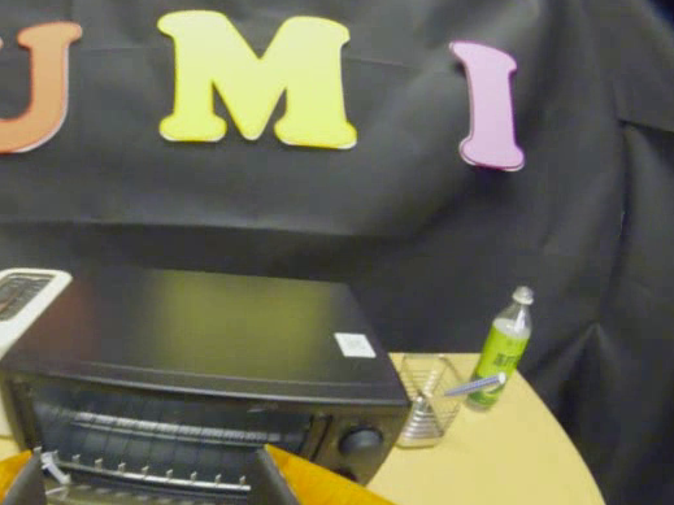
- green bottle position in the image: 503,343
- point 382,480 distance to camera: 42.0 centimeters
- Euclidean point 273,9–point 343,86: 21.7 centimeters
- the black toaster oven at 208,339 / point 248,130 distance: 50.7 centimeters
